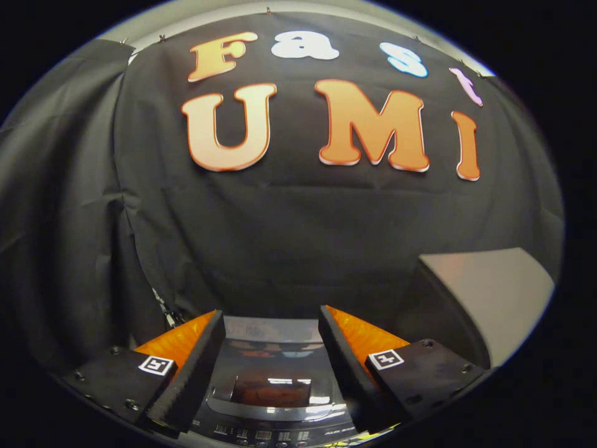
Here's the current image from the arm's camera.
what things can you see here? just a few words cutout letters, dark cloth backdrop, gripper fingers, grey boxy object, shiny panel
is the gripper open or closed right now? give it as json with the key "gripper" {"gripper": "open"}
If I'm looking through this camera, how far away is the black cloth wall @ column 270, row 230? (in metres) 0.644 metres.
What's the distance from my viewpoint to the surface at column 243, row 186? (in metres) 0.594 metres.
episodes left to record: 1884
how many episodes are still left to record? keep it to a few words 1884 episodes left
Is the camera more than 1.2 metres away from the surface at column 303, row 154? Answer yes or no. No.
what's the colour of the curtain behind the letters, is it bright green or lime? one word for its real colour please black
